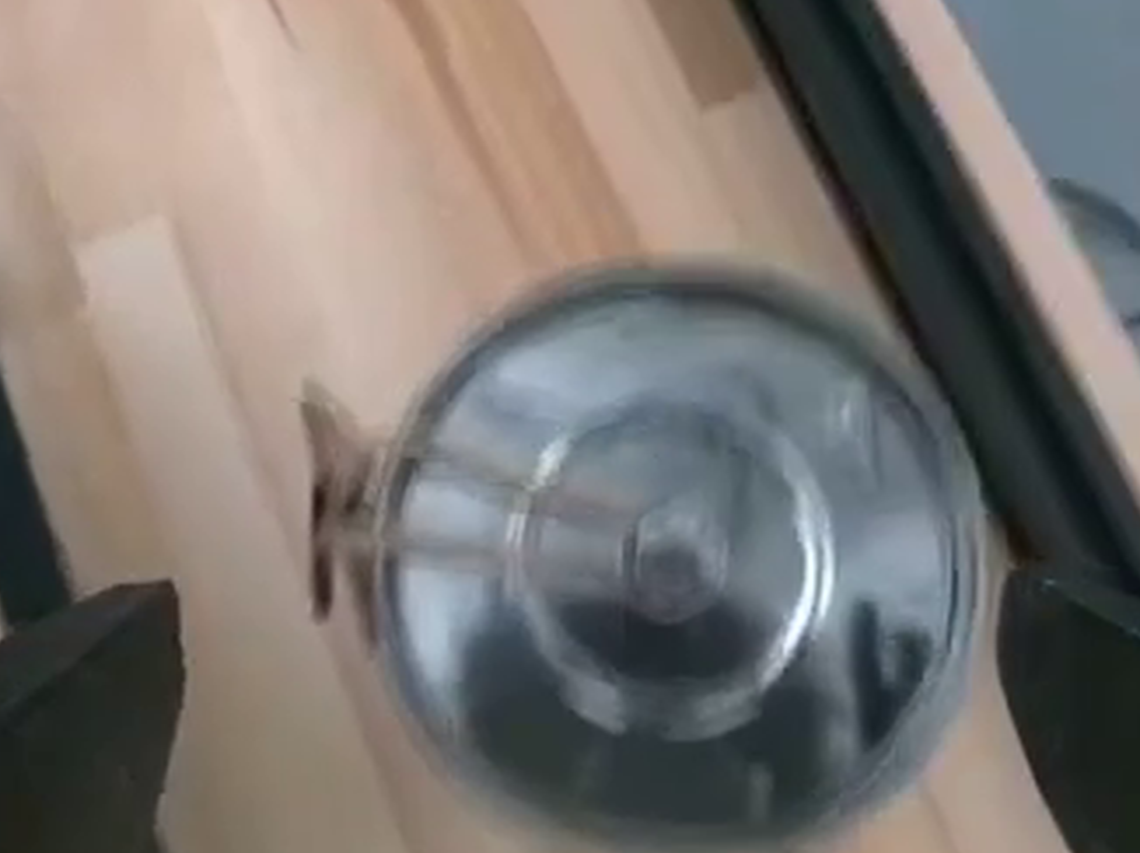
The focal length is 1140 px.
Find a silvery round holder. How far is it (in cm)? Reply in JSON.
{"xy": [648, 540], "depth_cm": 15.2}
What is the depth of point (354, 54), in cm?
25.2
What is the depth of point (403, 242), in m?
0.244
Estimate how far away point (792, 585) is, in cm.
14.8
